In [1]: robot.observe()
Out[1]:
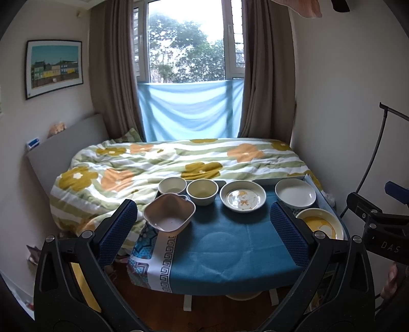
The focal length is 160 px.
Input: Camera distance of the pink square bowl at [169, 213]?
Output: ~52.7 cm.
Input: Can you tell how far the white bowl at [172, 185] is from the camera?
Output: ~63.6 cm.
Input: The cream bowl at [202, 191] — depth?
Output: ~60.7 cm.
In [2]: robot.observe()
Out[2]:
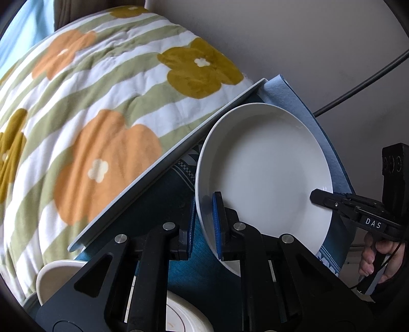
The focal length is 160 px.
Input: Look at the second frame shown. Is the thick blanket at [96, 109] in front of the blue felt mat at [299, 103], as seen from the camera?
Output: No.
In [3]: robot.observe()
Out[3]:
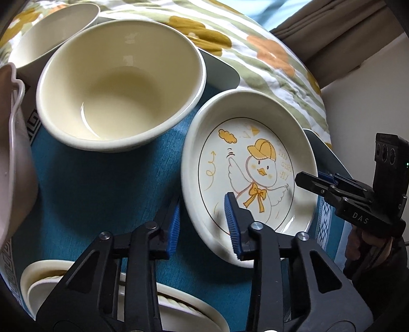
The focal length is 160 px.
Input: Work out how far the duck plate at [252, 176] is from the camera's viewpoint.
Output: ~15.2 cm.
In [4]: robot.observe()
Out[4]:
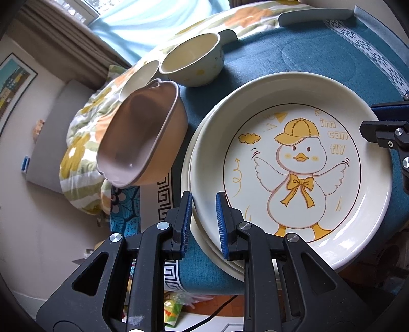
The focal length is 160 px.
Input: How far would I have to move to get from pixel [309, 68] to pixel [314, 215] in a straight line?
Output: ~20.0 cm.
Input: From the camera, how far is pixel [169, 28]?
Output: ~103.5 cm.
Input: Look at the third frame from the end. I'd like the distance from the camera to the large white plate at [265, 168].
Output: ~15.7 cm.
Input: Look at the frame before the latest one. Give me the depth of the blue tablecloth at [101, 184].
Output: ~10.1 cm.
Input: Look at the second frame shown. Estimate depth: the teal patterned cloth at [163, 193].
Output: ~12.8 cm.
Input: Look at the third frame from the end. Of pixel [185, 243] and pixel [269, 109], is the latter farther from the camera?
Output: Yes.
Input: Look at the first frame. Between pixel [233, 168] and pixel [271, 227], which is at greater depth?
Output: Pixel [233, 168].
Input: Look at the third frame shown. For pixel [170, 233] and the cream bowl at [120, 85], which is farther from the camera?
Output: The cream bowl at [120, 85].
